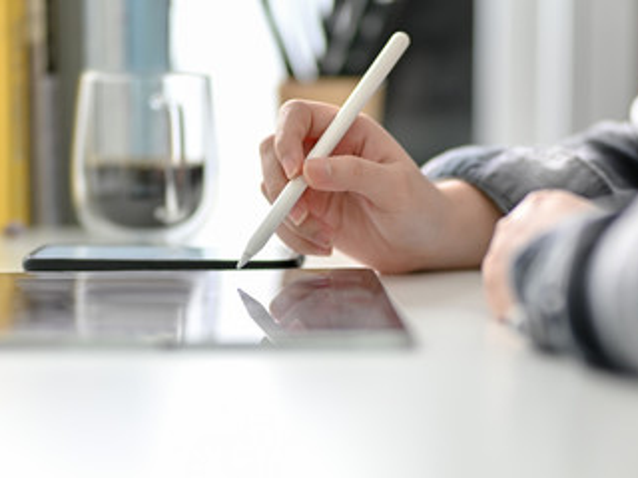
[INFO] direct distance the digital tablet seen at (170, 309)–the surface at (190, 218): 0.48 m
[INFO] depth to the glass of dark liquid seen at (144, 156): 1.43 m
[INFO] the digital tablet seen at (170, 309)/the black smartphone closer to camera: the digital tablet
[INFO] est. distance the glass of dark liquid seen at (144, 156) to the black smartphone seen at (152, 257): 0.29 m
[INFO] sensor-to-surface at (621, 271) distance: 0.85 m
